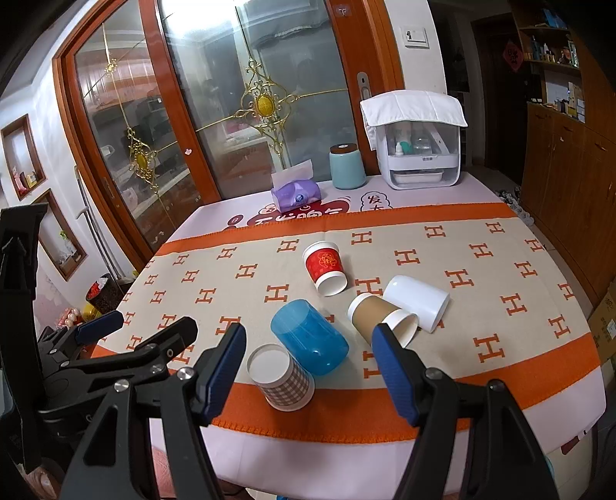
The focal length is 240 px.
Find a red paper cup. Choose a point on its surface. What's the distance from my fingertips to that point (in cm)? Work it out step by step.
Where the fingertips would meet: pixel (310, 329), depth ≈ 12.9 cm
Red paper cup: pixel (325, 265), depth ≈ 38.9 cm
Ahead = object depth − fingertip depth = 38.9 − 12.9 = 26.0 cm
Right of the fingertips ≈ 2.7 cm
Down from the fingertips ≈ -3.6 cm
Straight-line distance = √(ahead² + right² + down²) = √(26.0² + 2.7² + (-3.6)²) = 26.4 cm
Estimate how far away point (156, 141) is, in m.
0.836
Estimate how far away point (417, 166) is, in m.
0.578
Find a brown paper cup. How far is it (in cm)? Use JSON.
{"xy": [379, 317], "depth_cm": 28.4}
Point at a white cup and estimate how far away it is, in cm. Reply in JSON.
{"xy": [417, 302], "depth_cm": 29.6}
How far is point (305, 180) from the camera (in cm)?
68.0
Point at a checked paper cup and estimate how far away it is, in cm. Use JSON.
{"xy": [283, 380], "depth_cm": 23.1}
